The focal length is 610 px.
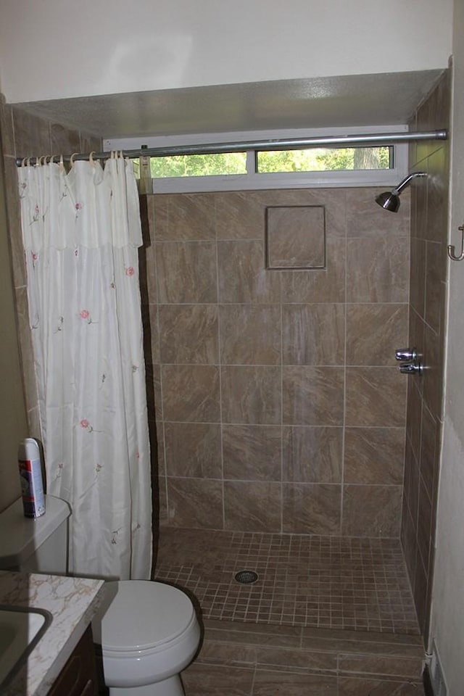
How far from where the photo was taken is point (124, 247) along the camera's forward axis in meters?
2.20

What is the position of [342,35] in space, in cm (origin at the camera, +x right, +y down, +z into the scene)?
(35, -99, 193)

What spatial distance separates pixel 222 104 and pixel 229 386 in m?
1.37

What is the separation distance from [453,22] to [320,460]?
2.00 m

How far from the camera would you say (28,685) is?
117cm

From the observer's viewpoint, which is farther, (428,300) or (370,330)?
(370,330)

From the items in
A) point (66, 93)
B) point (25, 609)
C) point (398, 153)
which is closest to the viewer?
point (25, 609)

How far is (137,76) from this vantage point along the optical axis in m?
2.06

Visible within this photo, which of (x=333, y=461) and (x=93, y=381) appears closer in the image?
(x=93, y=381)

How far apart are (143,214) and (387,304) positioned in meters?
1.27

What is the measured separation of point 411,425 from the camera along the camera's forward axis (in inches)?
109

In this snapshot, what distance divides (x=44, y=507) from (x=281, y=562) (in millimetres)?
1335

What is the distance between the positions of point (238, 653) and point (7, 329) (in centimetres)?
151

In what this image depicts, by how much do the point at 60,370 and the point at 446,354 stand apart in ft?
4.53

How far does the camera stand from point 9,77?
2141mm

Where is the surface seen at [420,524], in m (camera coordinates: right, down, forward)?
(0.76, 0.72, 2.46)

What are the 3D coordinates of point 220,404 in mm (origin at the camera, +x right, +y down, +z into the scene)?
(-58, 292, 3113)

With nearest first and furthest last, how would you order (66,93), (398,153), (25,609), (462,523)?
(25,609) → (462,523) → (66,93) → (398,153)

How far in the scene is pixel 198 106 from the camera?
2.34m

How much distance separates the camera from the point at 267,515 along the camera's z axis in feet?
10.5

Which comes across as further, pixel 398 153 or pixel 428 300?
pixel 398 153

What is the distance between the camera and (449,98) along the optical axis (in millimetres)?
1899

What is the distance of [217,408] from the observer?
3.12 metres
